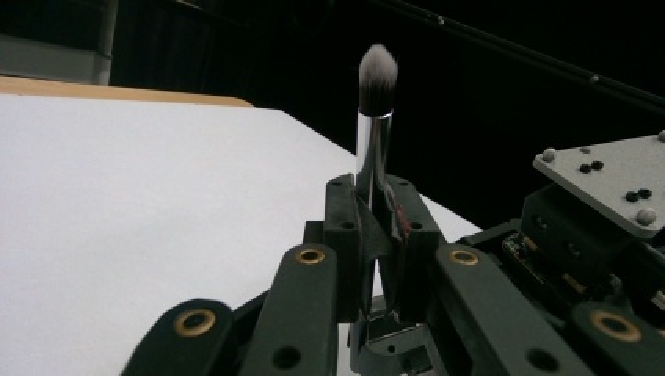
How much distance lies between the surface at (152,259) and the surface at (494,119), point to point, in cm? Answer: approximately 104.2 cm
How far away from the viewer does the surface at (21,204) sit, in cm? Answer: approximately 21.2 cm
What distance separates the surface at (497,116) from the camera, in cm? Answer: approximately 102.2 cm
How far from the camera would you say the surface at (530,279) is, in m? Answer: approximately 0.169 m
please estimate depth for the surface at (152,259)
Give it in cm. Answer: approximately 21.7 cm
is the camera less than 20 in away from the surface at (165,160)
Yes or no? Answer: yes
